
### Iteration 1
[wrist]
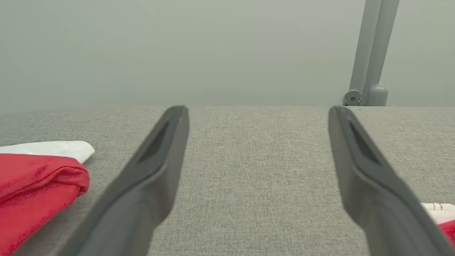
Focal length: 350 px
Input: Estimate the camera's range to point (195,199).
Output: 0.276 m.
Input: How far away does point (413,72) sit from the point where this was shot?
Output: 0.695 m.
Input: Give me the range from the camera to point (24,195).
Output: 0.233 m.

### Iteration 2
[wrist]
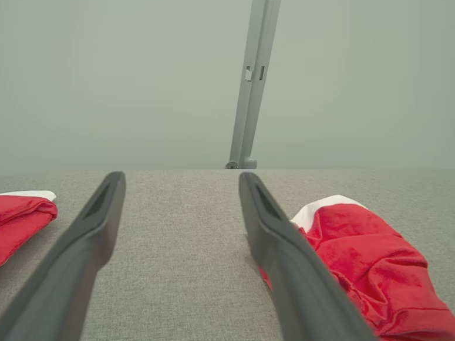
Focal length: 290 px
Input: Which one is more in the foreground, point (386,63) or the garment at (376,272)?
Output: The garment at (376,272).
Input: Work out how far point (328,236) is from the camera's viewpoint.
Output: 0.316 m.

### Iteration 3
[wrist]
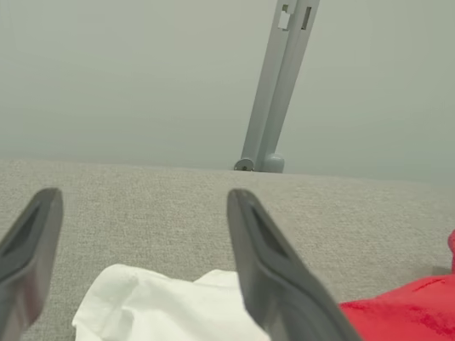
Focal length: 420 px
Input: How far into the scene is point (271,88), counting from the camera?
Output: 0.727 m.
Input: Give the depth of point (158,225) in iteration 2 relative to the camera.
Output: 0.337 m.
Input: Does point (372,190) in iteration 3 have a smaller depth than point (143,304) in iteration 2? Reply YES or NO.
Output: NO.
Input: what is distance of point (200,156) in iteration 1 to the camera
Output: 0.322 m.
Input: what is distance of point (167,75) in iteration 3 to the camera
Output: 0.666 m.
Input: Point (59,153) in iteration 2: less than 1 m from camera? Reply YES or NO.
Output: YES.
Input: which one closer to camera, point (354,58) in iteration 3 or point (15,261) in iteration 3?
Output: Point (15,261) in iteration 3.
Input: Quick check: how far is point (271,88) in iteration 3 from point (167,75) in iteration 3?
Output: 0.177 m.
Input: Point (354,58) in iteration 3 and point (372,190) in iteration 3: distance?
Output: 0.349 m.
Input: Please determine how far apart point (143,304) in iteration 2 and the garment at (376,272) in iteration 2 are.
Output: 0.206 m.
